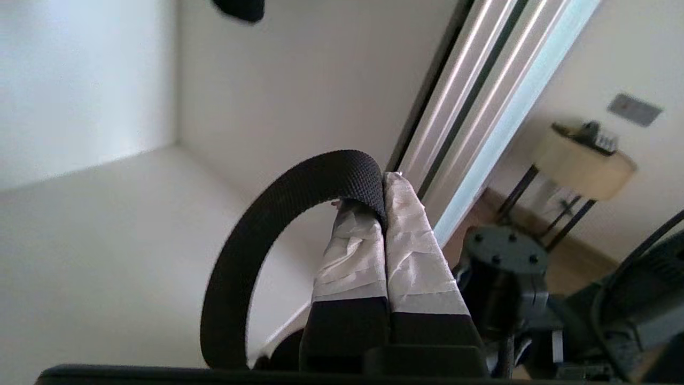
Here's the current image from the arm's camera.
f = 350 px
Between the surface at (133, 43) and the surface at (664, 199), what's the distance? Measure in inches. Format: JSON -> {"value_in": 91.1}
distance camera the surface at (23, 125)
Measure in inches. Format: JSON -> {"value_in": 19.6}
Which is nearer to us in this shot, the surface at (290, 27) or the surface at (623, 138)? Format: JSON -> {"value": "surface at (290, 27)"}
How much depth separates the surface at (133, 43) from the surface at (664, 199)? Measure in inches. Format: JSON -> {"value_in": 46.2}
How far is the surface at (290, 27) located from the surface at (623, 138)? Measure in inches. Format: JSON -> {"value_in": 76.7}
